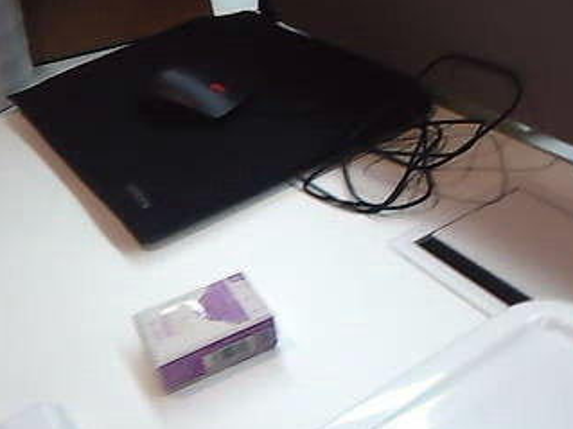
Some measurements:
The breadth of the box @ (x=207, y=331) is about 7.5 centimeters.
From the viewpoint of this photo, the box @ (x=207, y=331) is 47.3 centimeters away.
